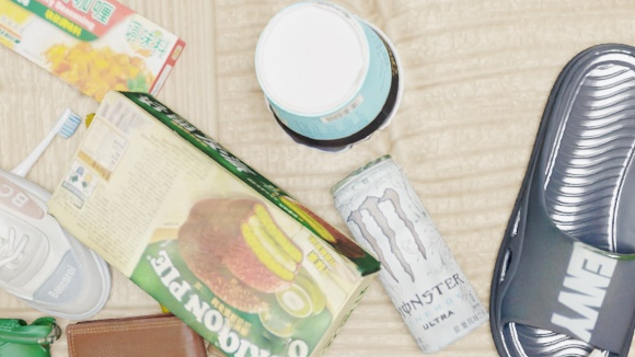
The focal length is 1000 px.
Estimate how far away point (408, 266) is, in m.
0.730
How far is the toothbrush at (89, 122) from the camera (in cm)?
82.1
